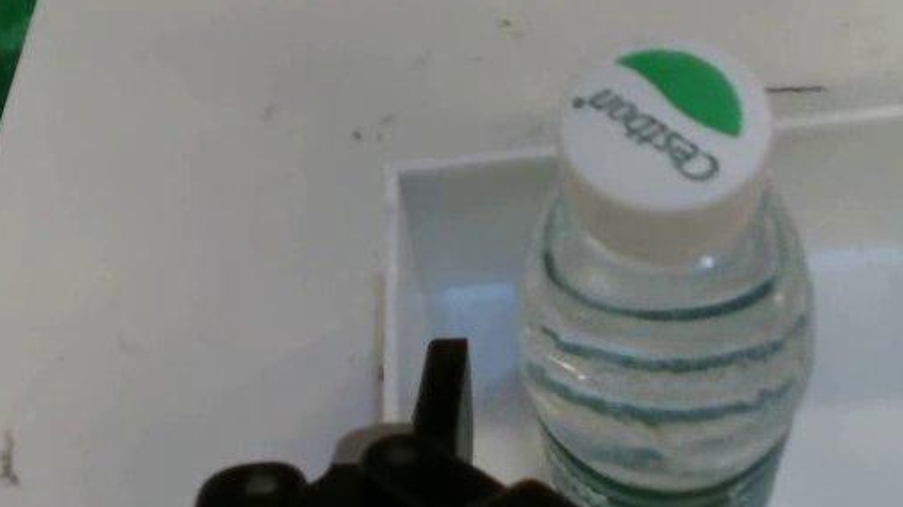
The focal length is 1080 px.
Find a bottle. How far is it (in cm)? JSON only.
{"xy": [668, 290], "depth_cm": 17.3}
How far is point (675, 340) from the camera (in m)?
0.183
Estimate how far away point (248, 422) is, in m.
0.347
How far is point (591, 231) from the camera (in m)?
0.165
